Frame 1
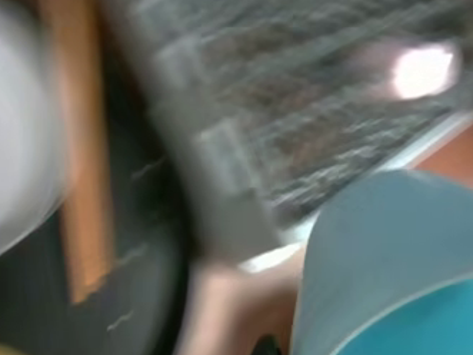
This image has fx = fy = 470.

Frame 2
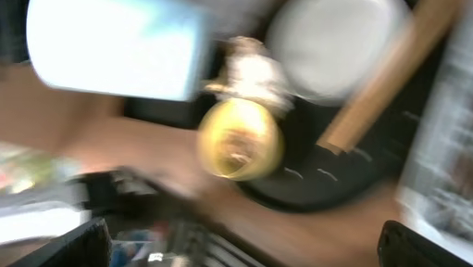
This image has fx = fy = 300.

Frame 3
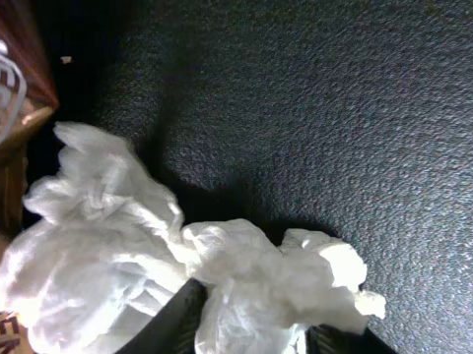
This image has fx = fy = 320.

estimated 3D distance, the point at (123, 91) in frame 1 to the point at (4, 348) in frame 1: 8 inches.
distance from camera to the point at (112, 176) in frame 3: 5 inches.
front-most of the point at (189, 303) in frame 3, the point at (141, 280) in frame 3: The point at (189, 303) in frame 3.
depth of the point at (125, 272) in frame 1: 15 inches.
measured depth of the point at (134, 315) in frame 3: 5 inches.
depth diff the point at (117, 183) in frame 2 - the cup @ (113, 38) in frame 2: 12 inches.
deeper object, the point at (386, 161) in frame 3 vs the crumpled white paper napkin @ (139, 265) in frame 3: The crumpled white paper napkin @ (139, 265) in frame 3.
